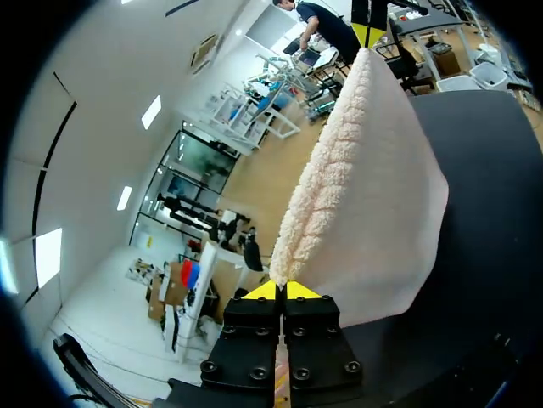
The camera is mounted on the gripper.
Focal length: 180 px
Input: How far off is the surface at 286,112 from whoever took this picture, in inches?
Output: 137.4
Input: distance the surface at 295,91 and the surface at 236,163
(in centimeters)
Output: 232.6
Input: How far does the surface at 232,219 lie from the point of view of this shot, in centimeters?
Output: 254.8
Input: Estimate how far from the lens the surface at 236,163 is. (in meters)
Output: 4.416
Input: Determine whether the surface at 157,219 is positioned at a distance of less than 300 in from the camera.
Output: Yes.
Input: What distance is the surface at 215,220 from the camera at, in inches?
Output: 96.3
